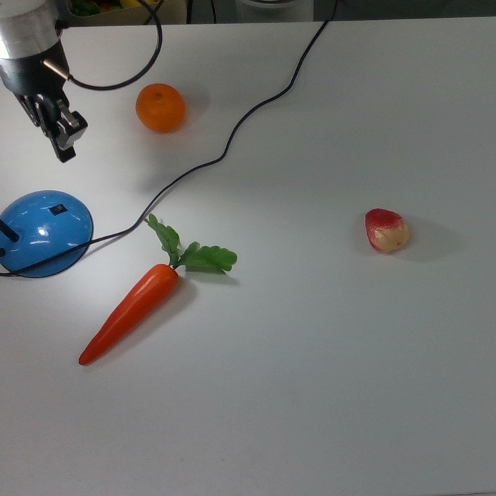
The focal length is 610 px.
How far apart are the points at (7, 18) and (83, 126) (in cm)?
14.9
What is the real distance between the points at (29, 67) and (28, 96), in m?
0.040
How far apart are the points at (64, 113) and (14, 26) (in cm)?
12.2
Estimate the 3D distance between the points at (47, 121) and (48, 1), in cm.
15.5
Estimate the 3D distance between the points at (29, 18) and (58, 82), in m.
0.089
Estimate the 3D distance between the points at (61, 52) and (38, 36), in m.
0.049
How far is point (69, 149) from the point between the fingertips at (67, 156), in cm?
2.6
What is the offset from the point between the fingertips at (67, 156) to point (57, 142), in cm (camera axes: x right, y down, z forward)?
0.5, -1.1, -4.3
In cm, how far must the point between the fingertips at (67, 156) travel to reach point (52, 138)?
4.5
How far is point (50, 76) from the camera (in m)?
0.687
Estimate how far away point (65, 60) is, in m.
0.704
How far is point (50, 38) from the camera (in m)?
0.656
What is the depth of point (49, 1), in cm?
63.6
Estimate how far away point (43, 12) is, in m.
0.632
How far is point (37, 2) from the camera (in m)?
0.622
